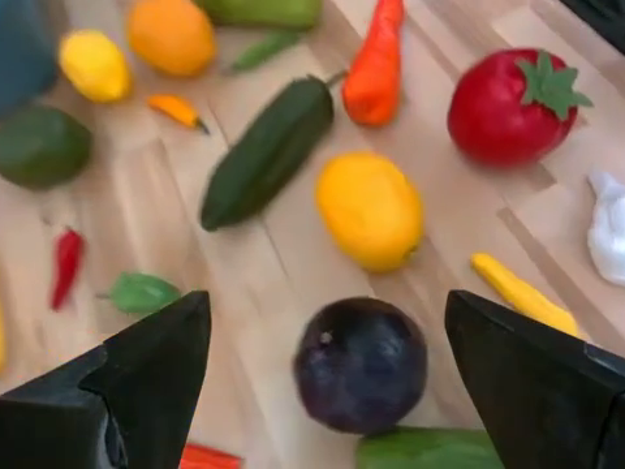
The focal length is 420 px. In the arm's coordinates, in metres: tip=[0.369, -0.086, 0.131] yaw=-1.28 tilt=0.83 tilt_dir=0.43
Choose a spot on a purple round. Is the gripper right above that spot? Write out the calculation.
Purple round: pixel (360, 365)
Where the gripper would land: (341, 364)
Error right in the picture ≈ 0.007 m
Error up in the picture ≈ 0.000 m
Picture right, in the arm's axes = (cos(yaw), sin(yaw)) = (cos(-1.28), sin(-1.28)) = (0.287, -0.958)
Picture up, in the arm's axes = (-sin(yaw), cos(yaw)) = (0.958, 0.287)
Move = error right × picture right + error up × picture up = 0.007 × (0.287, -0.958) + 0.000 × (0.958, 0.287) = (0.002, -0.007) m
Target = tip + move = (0.369, -0.086) + (0.002, -0.007) = (0.371, -0.093) m
Distance to move = √(0.002² + (-0.007)²) = 0.007 m
Lined up (within 0.02 m)? 0.007 < 0.02, so yes
